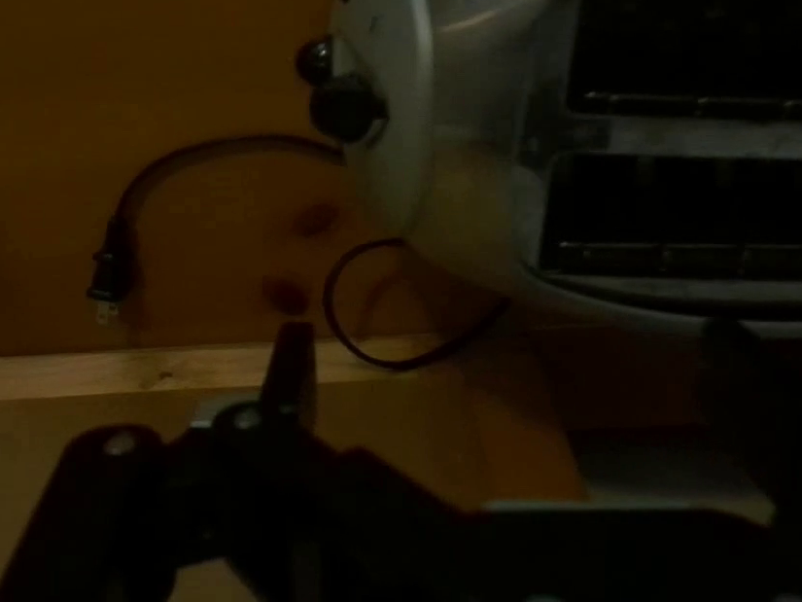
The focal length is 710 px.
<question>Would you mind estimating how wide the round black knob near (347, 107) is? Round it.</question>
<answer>0.02 meters</answer>
